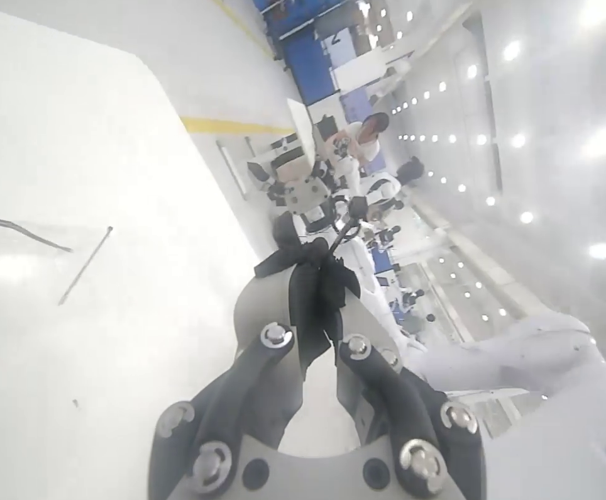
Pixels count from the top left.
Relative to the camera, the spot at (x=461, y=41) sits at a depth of 6.66 metres.
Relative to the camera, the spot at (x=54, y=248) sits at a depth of 0.33 metres.
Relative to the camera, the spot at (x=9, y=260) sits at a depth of 0.29 metres.
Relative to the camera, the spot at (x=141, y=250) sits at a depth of 0.43 metres.
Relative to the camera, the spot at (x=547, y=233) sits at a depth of 6.03 metres.
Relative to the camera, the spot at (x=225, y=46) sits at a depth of 3.36 metres.
